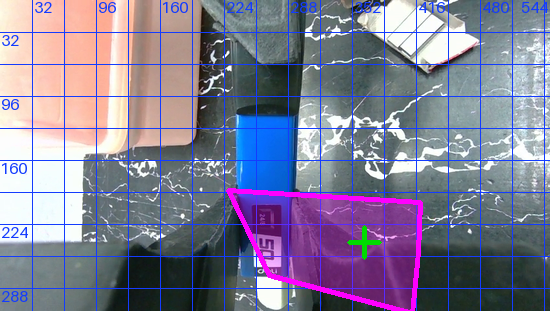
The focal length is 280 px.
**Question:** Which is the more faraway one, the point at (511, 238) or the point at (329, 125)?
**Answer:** I think the point at (329, 125).

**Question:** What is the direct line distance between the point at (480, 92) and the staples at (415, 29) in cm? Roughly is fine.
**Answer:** Somewhere around 7 centimetres.

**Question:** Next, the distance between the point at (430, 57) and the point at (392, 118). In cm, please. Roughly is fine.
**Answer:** It comes to 5 centimetres.

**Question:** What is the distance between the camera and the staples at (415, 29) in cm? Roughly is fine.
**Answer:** 22 centimetres from the camera.

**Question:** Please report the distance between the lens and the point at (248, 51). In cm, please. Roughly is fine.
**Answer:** It's about 10 centimetres away.

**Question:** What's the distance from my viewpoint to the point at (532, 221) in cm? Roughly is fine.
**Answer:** It's about 19 centimetres away.

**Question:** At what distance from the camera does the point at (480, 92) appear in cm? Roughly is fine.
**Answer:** Somewhere near 21 centimetres.

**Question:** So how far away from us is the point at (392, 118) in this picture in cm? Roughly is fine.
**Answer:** The depth is 24 centimetres.

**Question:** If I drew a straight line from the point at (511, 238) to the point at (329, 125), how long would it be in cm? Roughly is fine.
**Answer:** That's roughly 16 centimetres.

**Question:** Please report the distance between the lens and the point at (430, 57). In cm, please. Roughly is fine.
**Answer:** 21 centimetres from the camera.

